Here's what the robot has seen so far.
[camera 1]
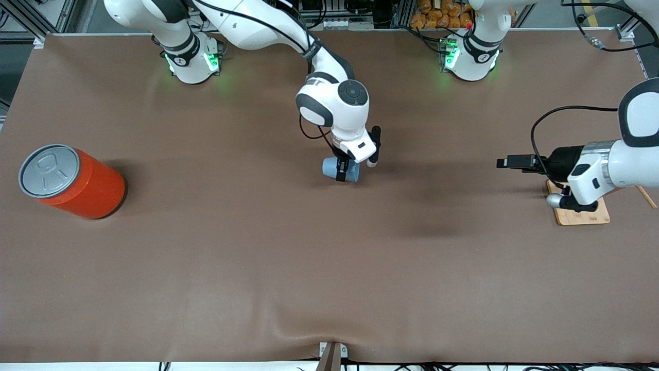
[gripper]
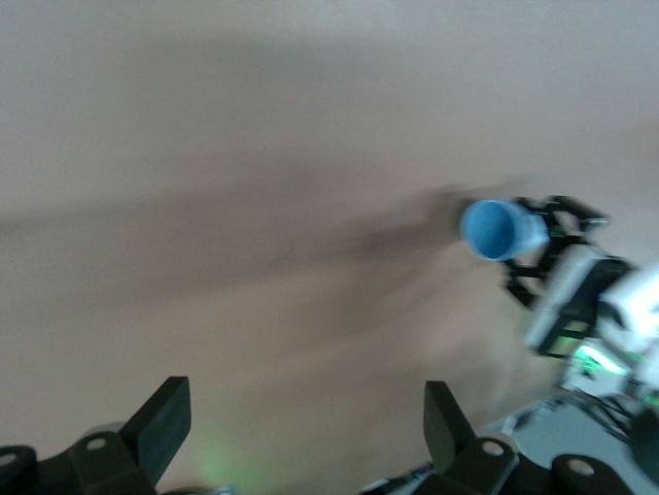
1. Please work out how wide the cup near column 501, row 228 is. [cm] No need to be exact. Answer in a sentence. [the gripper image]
The physical width of the cup near column 501, row 228 comes out to 10 cm.
